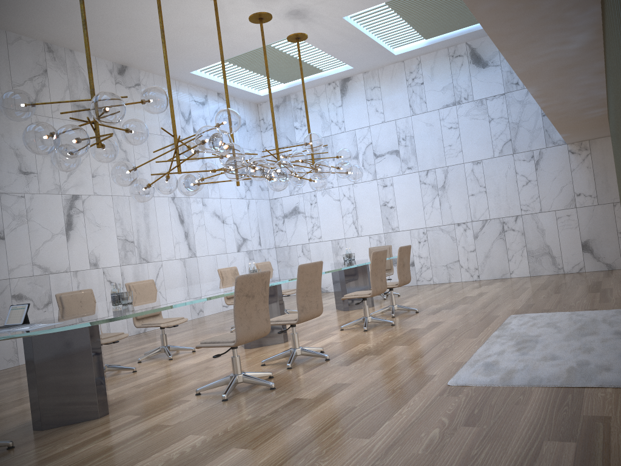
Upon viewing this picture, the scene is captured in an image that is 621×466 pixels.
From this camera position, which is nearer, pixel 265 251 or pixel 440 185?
pixel 440 185

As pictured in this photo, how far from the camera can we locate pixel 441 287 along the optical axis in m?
10.9

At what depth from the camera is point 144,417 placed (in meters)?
4.18

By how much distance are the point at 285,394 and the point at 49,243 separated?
18.7 feet

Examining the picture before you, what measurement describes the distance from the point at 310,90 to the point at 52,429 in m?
10.5

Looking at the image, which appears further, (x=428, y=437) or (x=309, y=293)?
(x=309, y=293)

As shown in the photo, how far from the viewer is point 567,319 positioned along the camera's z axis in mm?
5823

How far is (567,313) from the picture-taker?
6.22m

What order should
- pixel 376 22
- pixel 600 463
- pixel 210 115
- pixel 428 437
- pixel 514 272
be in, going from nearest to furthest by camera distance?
pixel 600 463, pixel 428 437, pixel 376 22, pixel 514 272, pixel 210 115

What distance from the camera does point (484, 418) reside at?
322 cm

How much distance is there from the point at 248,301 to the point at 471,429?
212cm

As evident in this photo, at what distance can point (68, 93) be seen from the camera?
29.5 feet

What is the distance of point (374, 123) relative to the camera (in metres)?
12.4

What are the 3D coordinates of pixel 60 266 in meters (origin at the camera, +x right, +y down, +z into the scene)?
(-3.93, 0.53, 8.48)

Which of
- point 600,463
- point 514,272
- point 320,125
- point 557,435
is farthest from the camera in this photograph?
point 320,125

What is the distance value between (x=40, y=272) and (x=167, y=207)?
299 cm

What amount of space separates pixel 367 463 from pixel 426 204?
9.51 meters

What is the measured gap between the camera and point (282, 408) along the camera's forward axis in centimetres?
396

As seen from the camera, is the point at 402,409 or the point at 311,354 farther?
the point at 311,354

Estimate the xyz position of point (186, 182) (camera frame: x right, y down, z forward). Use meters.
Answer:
(-1.51, -0.62, 6.57)

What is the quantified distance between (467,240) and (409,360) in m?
7.00

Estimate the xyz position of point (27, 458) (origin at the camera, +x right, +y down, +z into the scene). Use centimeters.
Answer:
(-187, 149, 356)

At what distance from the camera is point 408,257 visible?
8.04 m
